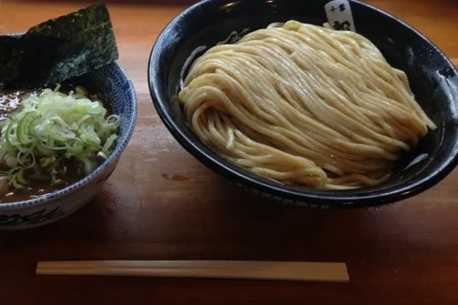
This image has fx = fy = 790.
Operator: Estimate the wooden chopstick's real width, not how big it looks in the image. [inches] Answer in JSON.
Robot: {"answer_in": 0.4}
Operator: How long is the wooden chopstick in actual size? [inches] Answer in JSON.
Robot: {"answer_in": 8.5}
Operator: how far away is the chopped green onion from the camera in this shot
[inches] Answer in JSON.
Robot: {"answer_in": 21.4}
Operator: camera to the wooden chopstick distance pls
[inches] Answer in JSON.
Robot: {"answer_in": 21.4}
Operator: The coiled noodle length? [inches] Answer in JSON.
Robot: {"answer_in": 7.2}
